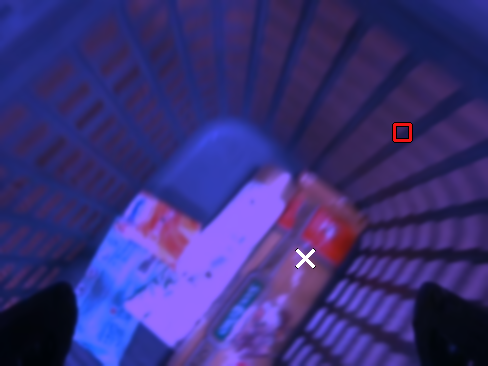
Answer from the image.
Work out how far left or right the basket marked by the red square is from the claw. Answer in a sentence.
The left-right offset of the basket marked by the red square with respect to the end effector is 11.6 centimetres to the right.
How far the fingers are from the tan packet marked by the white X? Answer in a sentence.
Distance from the claw tips to the tan packet marked by the white X is estimated at 25.6 centimetres.
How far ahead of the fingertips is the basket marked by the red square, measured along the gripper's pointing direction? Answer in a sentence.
Only counting the approach direction, the basket marked by the red square is forward of the fingertip plane by 15.6 centimetres.
